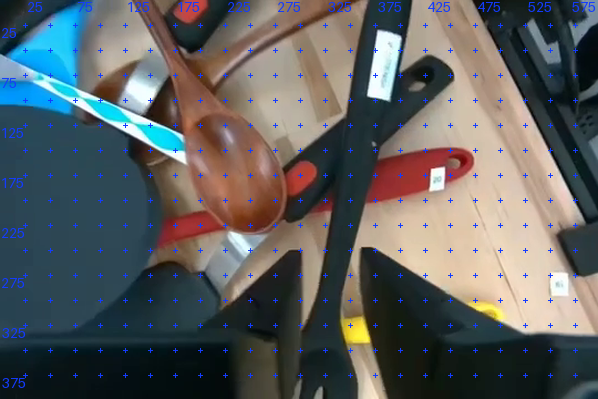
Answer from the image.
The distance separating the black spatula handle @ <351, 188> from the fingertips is 6.3 cm.
